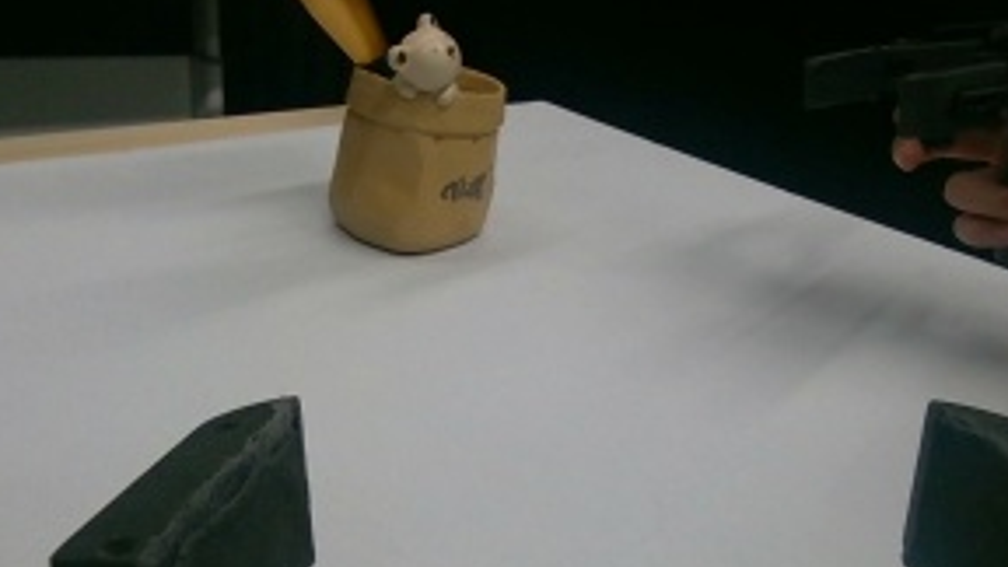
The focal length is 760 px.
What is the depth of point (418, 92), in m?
0.33
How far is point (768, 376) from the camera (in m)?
0.35
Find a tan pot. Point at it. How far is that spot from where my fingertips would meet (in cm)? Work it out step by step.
Where the fingertips would meet: pixel (607, 442), depth: about 11.4 cm
Tan pot: pixel (414, 152), depth: about 34.8 cm
Ahead = object depth - fingertip depth = 34.8 - 11.4 = 23.4 cm
Right of the fingertips: about -6.8 cm
Down from the fingertips: about -11.7 cm
Distance = sqrt(ahead^2 + right^2 + down^2) = sqrt(23.4^2 + (-6.8)^2 + (-11.7)^2) = 27.0 cm
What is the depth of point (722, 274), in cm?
43.6
